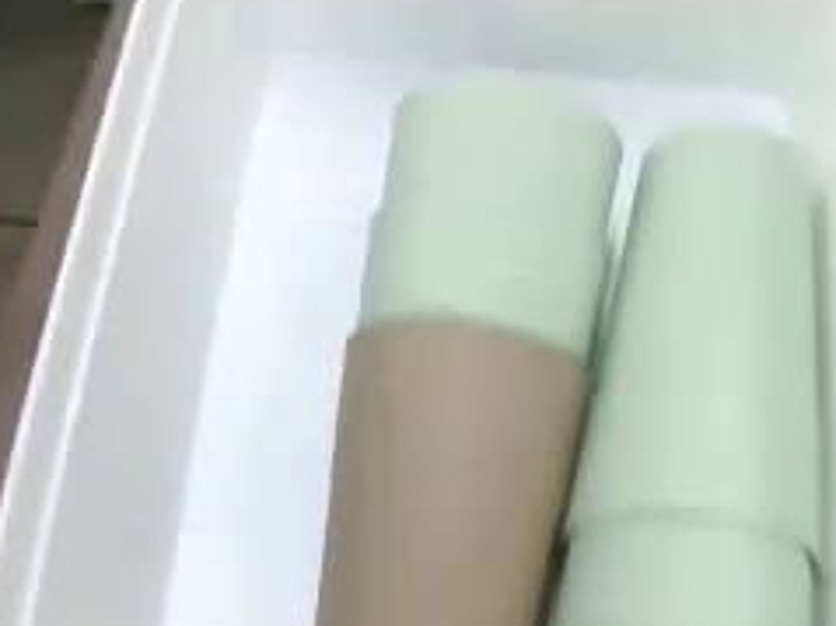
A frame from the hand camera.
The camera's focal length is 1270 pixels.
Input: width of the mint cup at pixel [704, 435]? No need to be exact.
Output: 7 cm
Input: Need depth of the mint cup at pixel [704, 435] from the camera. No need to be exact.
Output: 38 cm
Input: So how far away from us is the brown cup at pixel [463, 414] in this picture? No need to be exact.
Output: 40 cm
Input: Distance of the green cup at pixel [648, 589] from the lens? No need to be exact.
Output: 36 cm
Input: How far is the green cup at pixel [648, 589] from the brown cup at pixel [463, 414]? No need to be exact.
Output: 8 cm
